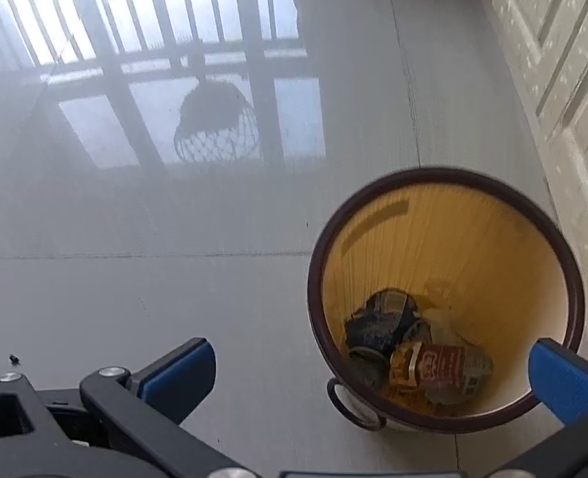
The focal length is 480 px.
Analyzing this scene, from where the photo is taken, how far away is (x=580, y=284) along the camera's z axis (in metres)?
0.372

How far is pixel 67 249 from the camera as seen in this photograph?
74.4 cm

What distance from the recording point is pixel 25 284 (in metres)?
0.717

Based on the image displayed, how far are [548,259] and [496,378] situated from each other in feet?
0.605

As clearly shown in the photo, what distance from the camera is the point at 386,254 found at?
551 millimetres

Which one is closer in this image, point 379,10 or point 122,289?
point 122,289

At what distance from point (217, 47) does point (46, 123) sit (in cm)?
40.3

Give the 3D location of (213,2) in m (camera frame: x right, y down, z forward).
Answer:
(-0.214, -0.566, 1.048)

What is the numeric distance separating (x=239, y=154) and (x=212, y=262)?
0.671 ft

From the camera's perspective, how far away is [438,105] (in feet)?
2.730

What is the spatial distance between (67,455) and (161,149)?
0.813 metres

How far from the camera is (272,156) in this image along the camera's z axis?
80.1 cm

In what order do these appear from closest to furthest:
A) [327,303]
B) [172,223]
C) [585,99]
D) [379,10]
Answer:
[327,303] → [585,99] → [172,223] → [379,10]

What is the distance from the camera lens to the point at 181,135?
33.09 inches

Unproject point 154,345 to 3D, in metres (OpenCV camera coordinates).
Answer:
(-0.204, 0.152, 0.656)

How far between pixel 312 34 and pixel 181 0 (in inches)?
14.86

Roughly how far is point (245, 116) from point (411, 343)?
52.3 cm

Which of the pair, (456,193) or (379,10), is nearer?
(456,193)

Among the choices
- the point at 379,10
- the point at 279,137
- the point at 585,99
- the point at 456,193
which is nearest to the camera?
the point at 456,193

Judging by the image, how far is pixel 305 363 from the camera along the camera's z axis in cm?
62.8

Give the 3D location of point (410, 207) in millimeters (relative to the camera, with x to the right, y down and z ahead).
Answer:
(119, -32, 480)

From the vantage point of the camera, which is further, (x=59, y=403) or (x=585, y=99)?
(x=585, y=99)

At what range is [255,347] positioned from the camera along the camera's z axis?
0.644 metres
